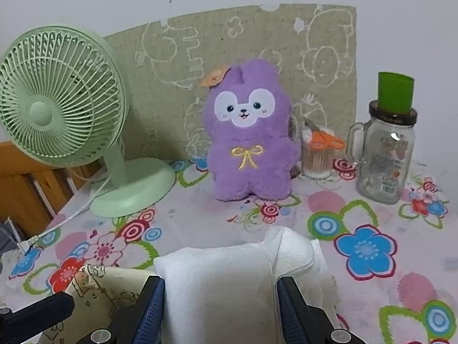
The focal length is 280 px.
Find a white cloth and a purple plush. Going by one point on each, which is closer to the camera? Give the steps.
White cloth: pixel (223, 341), depth ≈ 10.6 cm
Purple plush: pixel (253, 154), depth ≈ 37.9 cm
Compare the depths: 10.6 < 37.9
Answer: white cloth
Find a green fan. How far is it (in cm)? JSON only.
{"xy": [60, 84], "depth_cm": 26.4}
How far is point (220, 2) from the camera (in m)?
0.35
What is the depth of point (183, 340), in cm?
10.6
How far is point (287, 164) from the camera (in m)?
0.39
